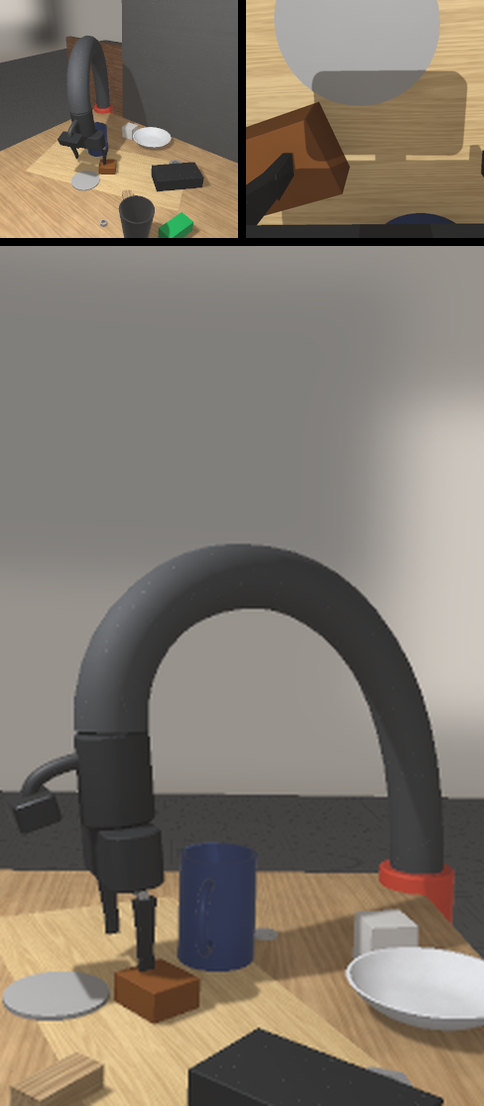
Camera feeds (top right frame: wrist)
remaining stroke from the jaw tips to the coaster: 1.6 centimeters
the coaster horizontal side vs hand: Left
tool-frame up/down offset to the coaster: Up 7.1 centimeters
